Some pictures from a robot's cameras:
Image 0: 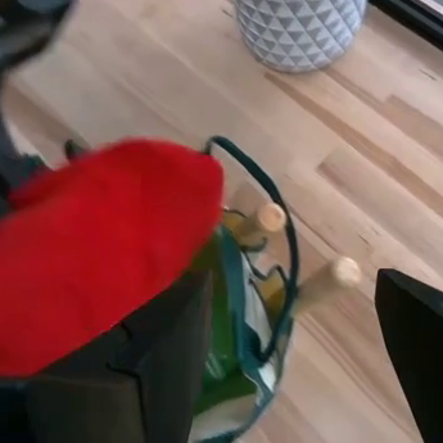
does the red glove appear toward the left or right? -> left
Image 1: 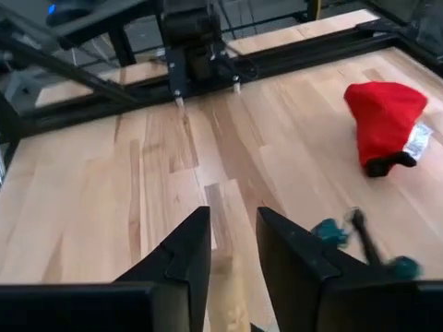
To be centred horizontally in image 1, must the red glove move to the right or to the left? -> left
